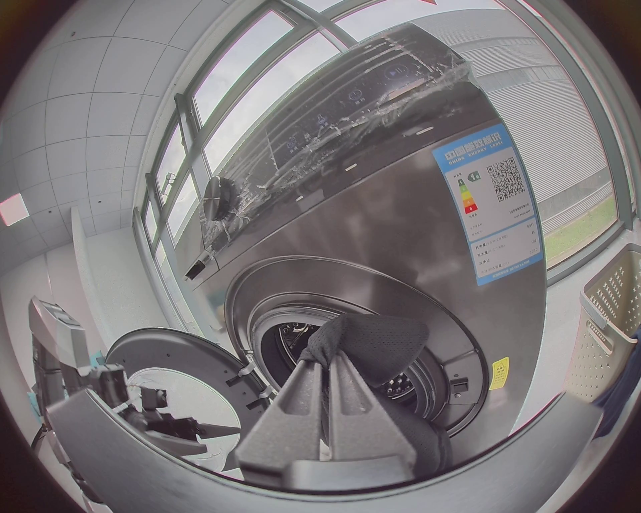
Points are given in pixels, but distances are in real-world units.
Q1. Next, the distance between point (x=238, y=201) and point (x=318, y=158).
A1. approx. 4.4 inches

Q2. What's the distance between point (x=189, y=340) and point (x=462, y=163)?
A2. approx. 19.2 inches

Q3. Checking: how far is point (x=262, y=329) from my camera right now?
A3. approx. 10.3 inches

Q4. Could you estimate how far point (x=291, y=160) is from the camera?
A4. approx. 5.6 inches

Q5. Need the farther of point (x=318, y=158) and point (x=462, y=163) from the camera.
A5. point (x=318, y=158)

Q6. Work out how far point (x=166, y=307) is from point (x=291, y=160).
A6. approx. 148.0 inches

